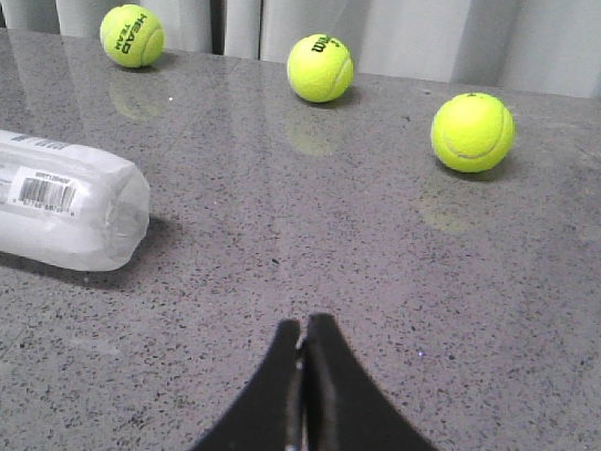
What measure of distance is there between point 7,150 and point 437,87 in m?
0.464

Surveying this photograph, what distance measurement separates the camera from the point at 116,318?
1.040 feet

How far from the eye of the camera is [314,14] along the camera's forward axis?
63.1 cm

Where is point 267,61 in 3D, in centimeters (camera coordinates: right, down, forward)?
(-4.1, -20.1, 66.2)

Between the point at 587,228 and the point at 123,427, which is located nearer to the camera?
the point at 123,427

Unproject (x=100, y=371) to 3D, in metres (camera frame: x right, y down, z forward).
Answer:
(-0.104, 0.076, 0.288)

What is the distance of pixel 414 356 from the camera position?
307mm

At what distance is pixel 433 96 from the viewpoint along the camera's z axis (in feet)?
1.995

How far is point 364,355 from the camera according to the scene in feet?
1.003

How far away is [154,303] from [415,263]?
0.566ft

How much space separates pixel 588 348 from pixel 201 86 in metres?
0.443

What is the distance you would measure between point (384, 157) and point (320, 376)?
415 mm

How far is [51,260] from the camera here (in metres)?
0.319

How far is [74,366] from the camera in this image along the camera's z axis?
0.950 feet

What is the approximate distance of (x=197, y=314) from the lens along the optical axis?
323 mm

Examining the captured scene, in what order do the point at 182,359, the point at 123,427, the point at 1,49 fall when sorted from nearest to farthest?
the point at 123,427 < the point at 182,359 < the point at 1,49

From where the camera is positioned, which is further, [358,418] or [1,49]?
[1,49]

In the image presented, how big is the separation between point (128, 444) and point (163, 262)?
0.419 feet

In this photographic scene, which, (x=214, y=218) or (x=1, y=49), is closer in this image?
(x=214, y=218)

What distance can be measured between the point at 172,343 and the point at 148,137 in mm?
244

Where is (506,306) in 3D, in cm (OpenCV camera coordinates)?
(12.9, 5.1, 34.4)

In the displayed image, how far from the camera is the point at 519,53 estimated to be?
641mm

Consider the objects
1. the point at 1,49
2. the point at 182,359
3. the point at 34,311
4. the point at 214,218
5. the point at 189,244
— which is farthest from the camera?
the point at 1,49
